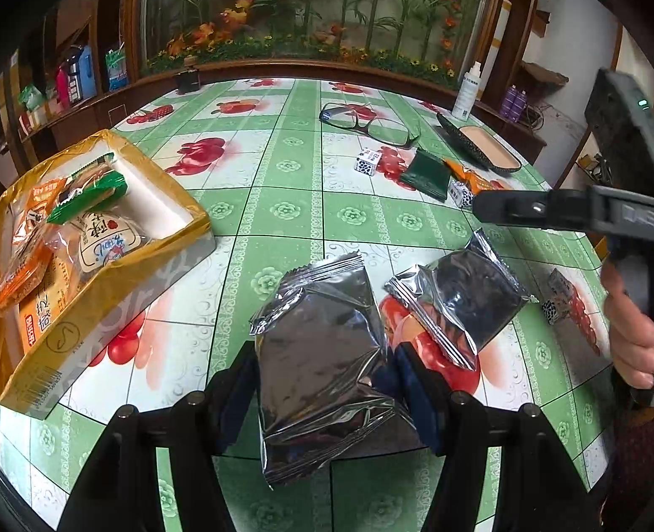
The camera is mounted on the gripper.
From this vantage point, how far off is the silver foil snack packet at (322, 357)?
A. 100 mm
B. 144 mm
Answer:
A
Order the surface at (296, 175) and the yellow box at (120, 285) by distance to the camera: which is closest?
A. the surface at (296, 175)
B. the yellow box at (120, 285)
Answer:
B
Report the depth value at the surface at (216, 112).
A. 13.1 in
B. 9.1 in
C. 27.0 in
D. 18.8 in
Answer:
A
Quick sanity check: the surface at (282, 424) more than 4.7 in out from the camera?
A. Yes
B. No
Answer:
B
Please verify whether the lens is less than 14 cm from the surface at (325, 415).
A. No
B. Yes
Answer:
B
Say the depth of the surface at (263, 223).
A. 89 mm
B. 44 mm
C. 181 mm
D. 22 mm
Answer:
C
